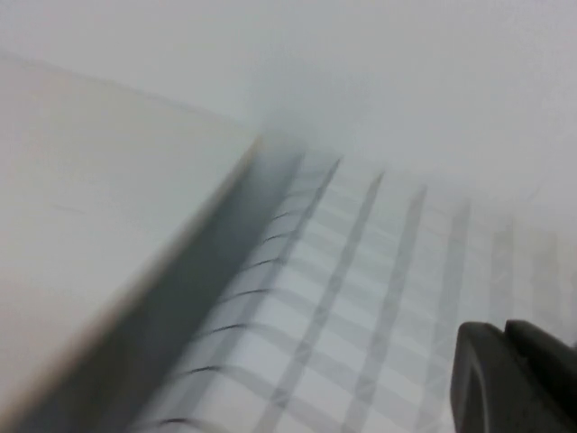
range to the point at (284, 195):
28 inches
range to the point at (225, 391):
14 inches
range to the point at (21, 239):
17 inches
range to the point at (309, 396):
14 inches
